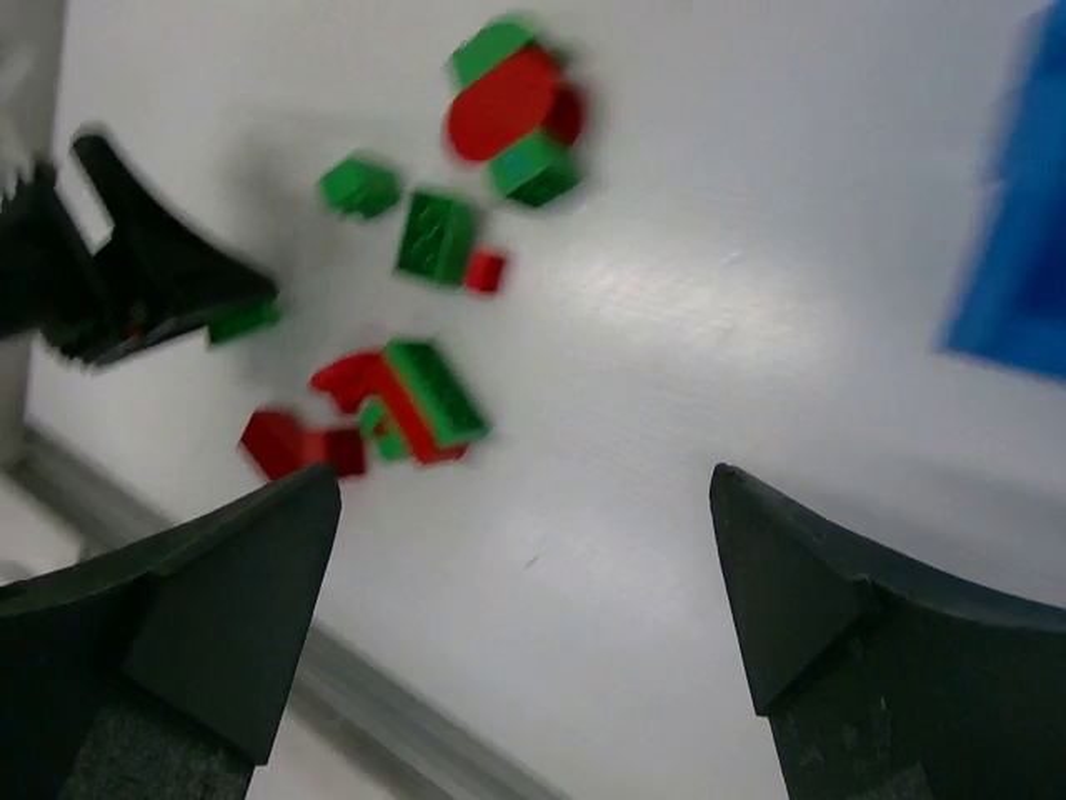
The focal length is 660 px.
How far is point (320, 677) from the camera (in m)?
0.424
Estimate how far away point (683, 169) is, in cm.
28.9
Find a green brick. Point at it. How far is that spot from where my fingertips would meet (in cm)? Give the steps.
Where the fingertips would meet: pixel (521, 479), depth ≈ 14.9 cm
Green brick: pixel (427, 375), depth ≈ 34.4 cm
Ahead = object depth - fingertip depth = 34.4 - 14.9 = 19.5 cm
Right of the fingertips ≈ -5.8 cm
Down from the fingertips ≈ -2.9 cm
Distance = sqrt(ahead^2 + right^2 + down^2) = sqrt(19.5^2 + (-5.8)^2 + (-2.9)^2) = 20.5 cm
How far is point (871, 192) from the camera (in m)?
0.252
